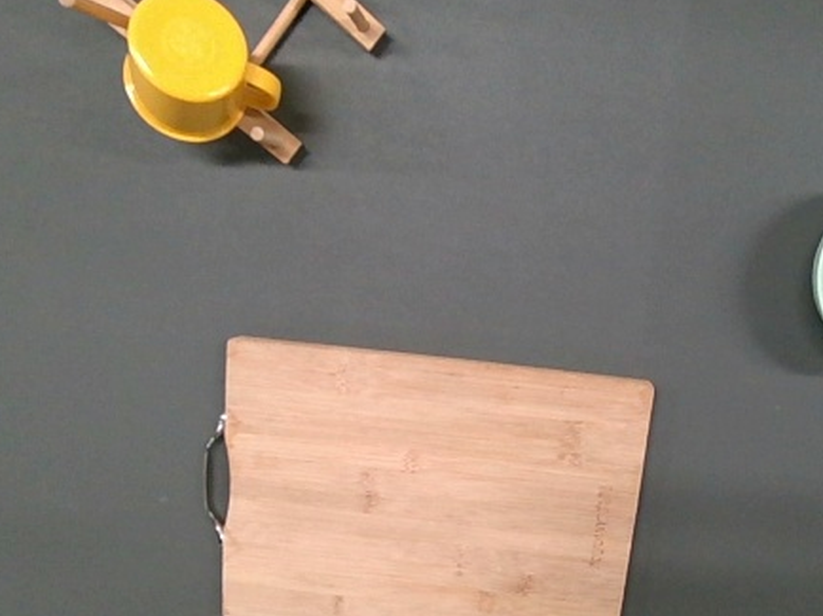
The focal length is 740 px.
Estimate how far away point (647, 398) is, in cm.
56.2
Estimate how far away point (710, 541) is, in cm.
59.5
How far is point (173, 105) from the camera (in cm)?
45.1
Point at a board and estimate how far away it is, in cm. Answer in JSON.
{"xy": [423, 499], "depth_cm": 58.4}
